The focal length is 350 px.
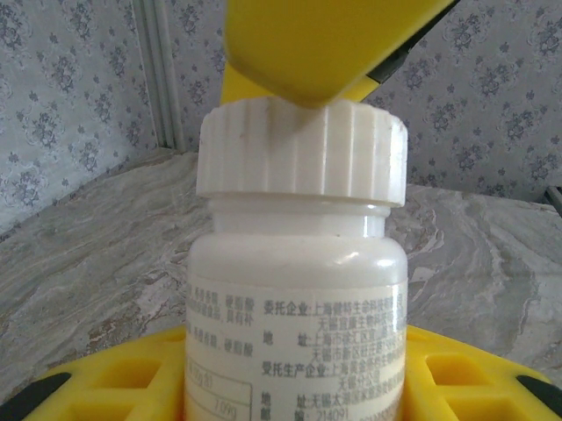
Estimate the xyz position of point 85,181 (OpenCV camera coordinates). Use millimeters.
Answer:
(-329, -49, 564)

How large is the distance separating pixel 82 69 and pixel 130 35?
133 millimetres

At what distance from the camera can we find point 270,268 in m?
0.050

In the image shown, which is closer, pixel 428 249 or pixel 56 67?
pixel 428 249

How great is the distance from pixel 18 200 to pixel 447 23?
0.662m

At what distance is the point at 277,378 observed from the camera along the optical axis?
49mm

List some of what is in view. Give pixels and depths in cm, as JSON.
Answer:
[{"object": "white pill bottle", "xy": [298, 299], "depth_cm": 5.0}]

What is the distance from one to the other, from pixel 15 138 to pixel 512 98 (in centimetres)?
72.0

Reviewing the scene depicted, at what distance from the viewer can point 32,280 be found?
1.209ft

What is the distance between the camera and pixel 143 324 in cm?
32.4

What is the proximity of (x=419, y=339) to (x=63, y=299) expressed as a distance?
0.380 m

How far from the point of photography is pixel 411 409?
5.6 centimetres

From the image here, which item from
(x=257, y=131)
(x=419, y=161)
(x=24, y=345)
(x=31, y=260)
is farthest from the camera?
(x=419, y=161)

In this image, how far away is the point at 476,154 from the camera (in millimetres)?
595

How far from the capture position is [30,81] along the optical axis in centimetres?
45.1

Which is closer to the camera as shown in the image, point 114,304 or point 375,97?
point 114,304

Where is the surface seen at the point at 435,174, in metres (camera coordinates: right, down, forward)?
(0.276, -0.067, 0.633)

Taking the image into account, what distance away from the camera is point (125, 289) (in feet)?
1.182
